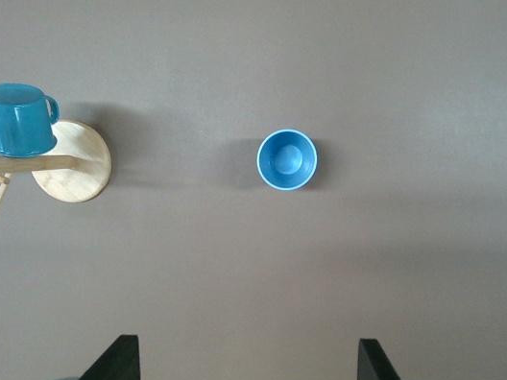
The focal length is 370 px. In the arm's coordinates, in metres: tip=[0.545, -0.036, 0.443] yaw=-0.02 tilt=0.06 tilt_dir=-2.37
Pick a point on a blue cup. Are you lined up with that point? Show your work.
Blue cup: pixel (21, 114)
Where the gripper would land: (277, 222)
Offset right in the picture: about -0.299 m
Offset up in the picture: about 0.155 m
Picture right, in the arm's axes = (cos(yaw), sin(yaw)) = (cos(-0.02), sin(-0.02)) = (1.000, -0.020)
Picture up, in the arm's axes = (-sin(yaw), cos(yaw)) = (0.020, 1.000)
Move = offset right * picture right + offset up * picture up = -0.299 * (1.000, -0.020) + 0.155 * (0.020, 1.000) = (-0.296, 0.161) m
New position = tip + move = (0.545, -0.036) + (-0.296, 0.161) = (0.249, 0.125) m
Length of the move = sqrt((-0.296)^2 + 0.161^2) = 0.337 m
Lined up (within 0.02 m)? 0.337 >= 0.02, so no
